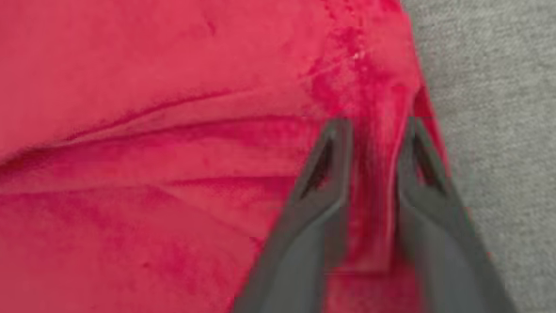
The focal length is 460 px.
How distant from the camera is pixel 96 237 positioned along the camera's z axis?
12.8 cm

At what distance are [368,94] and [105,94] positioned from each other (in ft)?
0.20

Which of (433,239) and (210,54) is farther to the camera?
(210,54)

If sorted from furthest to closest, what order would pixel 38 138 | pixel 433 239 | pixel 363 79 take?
pixel 38 138 > pixel 363 79 > pixel 433 239

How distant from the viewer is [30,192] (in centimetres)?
13.1

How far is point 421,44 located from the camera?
104 millimetres

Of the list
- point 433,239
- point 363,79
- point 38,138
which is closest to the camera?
point 433,239

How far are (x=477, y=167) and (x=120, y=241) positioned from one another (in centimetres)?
8.8

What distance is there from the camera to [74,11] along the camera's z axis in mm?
116

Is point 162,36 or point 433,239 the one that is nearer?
point 433,239

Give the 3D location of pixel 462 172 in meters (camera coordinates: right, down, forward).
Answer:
(0.041, 0.004, 0.099)

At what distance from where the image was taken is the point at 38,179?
12.9cm

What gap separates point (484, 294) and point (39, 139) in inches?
4.06

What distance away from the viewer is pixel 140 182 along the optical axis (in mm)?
121

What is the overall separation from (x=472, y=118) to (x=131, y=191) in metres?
0.09

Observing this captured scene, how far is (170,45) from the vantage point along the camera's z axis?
4.27 inches

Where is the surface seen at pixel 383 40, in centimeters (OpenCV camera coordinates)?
(2.2, -2.5, 9.5)

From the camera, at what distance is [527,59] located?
95mm

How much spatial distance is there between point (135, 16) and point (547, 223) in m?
0.10

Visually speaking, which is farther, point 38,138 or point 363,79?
point 38,138

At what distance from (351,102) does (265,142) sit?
0.02 metres

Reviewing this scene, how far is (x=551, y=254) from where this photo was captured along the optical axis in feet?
0.30

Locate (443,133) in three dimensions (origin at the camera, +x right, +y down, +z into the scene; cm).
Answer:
(3.7, -0.5, 10.1)
